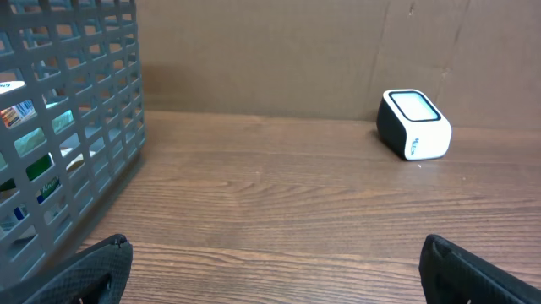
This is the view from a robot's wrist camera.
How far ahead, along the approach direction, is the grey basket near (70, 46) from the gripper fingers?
17.9 cm or so.
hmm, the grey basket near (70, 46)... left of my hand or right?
Looks like left.
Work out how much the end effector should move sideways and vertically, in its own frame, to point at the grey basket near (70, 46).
Move 17.2 cm left and 5.2 cm up.
